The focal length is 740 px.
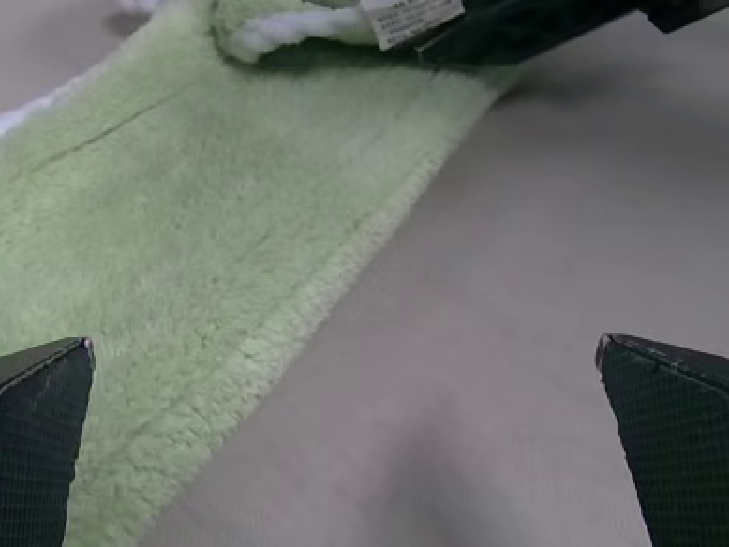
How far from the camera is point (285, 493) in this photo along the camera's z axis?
133mm

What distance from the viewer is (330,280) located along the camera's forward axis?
0.16 metres

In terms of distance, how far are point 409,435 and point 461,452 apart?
0.034ft

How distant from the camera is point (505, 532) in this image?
0.13 metres

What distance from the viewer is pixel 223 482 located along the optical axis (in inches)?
5.17

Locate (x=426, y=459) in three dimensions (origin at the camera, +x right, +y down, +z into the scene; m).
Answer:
(0.012, 0.036, 0.143)

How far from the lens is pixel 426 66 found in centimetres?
21.8

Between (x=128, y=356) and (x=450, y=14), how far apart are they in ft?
0.42

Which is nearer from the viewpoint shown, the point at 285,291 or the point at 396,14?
the point at 285,291

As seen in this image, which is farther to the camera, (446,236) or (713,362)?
(446,236)

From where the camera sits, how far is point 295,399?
0.15 meters

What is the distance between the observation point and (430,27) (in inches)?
8.15

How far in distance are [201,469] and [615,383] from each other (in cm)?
7.2

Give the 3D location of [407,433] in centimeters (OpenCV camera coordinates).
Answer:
(0.8, 3.2, 14.6)

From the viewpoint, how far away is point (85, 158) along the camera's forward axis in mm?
175

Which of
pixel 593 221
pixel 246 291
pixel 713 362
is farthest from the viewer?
pixel 593 221

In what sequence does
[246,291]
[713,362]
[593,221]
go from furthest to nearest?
1. [593,221]
2. [246,291]
3. [713,362]

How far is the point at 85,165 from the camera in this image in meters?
0.17

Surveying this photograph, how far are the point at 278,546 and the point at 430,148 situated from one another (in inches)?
4.47

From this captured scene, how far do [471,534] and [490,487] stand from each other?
0.01m

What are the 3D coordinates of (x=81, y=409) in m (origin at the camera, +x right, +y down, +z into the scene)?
(-0.038, 0.019, 0.097)

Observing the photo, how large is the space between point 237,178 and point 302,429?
68mm

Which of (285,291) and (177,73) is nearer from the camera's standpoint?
(285,291)
